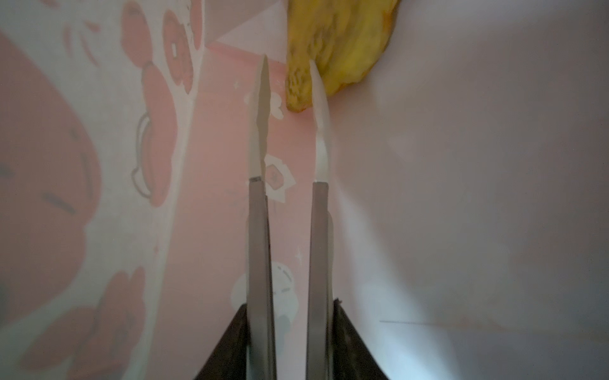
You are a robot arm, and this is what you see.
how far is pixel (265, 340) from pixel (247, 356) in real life 1.0 centimetres
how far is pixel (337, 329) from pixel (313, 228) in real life 3.5 centimetres
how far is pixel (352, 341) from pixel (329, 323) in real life 1.2 centimetres
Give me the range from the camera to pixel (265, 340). 7.6 centimetres
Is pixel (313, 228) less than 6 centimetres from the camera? no
